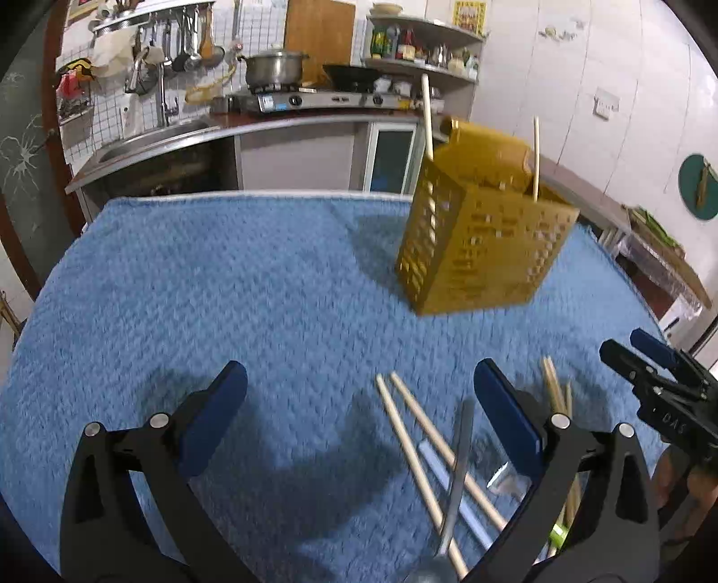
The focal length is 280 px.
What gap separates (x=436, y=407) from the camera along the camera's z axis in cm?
18.9

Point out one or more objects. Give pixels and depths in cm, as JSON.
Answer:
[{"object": "blue towel", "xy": [224, 278], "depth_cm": 25.6}, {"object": "stove", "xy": [313, 98], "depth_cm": 90.4}, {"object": "sink", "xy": [148, 139], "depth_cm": 70.7}, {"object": "metal spoon", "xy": [456, 484], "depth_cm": 14.0}, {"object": "yellow perforated utensil holder", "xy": [483, 242], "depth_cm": 20.3}]

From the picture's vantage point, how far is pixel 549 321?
0.270 m

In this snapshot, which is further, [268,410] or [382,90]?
[382,90]

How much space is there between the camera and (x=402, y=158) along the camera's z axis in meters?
1.329

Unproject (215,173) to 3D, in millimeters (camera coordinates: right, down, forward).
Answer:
(-551, -435, 906)

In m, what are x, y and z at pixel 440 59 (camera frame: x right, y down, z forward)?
(0.489, -1.351, 1.190)

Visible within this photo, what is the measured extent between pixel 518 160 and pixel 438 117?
4.867 ft

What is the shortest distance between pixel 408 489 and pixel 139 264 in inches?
13.71

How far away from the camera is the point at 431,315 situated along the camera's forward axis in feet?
0.838

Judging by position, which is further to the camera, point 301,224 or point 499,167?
point 301,224

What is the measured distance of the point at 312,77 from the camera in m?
1.218

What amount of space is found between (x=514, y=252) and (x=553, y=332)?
124 millimetres

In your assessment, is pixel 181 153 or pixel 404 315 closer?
pixel 404 315

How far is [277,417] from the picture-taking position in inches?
6.69

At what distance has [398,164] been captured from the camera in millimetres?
1351

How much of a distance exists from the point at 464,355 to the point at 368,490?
140 mm

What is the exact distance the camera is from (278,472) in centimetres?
14.2
